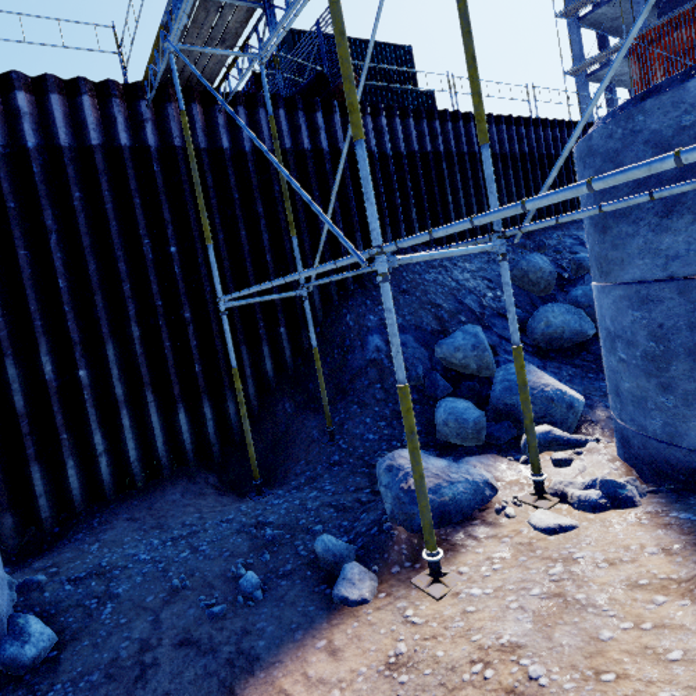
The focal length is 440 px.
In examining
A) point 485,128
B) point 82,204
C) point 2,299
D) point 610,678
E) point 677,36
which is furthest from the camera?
point 677,36

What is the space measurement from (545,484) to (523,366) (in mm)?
1442

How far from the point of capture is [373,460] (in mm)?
7118

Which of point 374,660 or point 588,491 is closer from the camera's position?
point 374,660

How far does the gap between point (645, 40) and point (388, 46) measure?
21.5 metres

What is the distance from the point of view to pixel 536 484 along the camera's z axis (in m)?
4.61

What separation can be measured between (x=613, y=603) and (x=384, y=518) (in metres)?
2.37

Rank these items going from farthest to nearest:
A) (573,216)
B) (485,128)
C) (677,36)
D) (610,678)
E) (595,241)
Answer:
1. (677,36)
2. (595,241)
3. (485,128)
4. (573,216)
5. (610,678)

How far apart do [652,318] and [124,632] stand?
19.0 ft

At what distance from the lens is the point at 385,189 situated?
11.7m

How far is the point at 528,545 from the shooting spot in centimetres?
396

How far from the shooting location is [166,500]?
7.67 meters

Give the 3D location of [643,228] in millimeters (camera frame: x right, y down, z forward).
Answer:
(2579, -1059, 4008)

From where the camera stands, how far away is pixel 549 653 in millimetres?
2639

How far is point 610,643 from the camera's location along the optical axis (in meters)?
2.56

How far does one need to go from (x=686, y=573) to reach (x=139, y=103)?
396 inches

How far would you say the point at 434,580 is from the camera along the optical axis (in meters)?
3.81

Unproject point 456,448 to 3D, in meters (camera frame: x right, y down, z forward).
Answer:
(1.61, 1.49, 6.88)

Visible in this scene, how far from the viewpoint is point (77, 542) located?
681cm

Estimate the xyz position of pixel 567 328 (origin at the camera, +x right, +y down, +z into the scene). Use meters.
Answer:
(4.61, -0.44, 9.68)

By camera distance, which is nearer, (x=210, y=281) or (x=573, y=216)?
(x=573, y=216)

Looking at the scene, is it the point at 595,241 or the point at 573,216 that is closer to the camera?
the point at 573,216

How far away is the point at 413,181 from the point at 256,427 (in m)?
7.84
